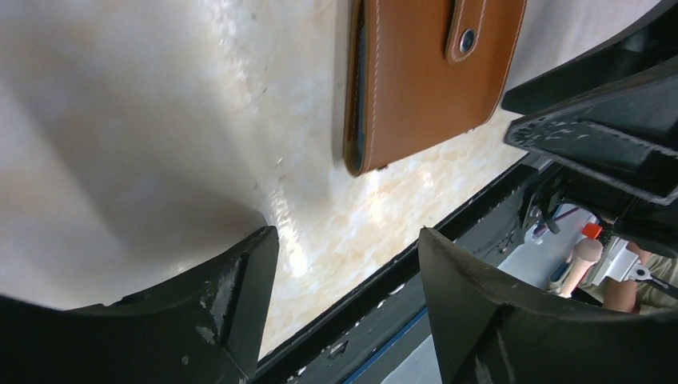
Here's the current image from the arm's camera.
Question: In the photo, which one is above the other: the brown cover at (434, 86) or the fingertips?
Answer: the brown cover at (434, 86)

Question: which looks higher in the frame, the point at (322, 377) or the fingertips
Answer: the fingertips

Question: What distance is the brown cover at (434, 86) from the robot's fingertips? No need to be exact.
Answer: about 3 inches

